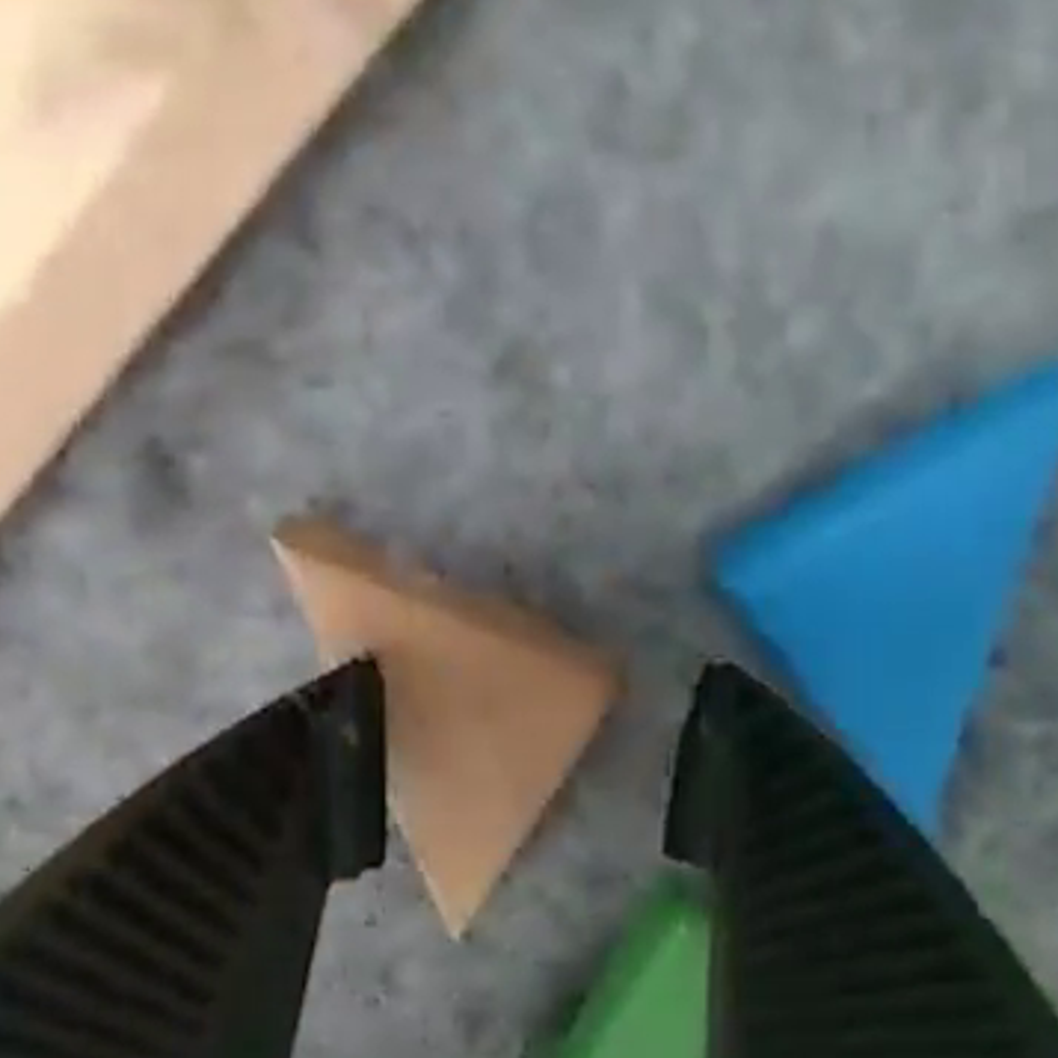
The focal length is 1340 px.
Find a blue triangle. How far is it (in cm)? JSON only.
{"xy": [881, 579], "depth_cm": 11.8}
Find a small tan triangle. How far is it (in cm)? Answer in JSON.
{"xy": [499, 700], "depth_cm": 12.5}
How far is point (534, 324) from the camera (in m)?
0.12
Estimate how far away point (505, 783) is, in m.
0.13
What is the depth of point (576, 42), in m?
0.11
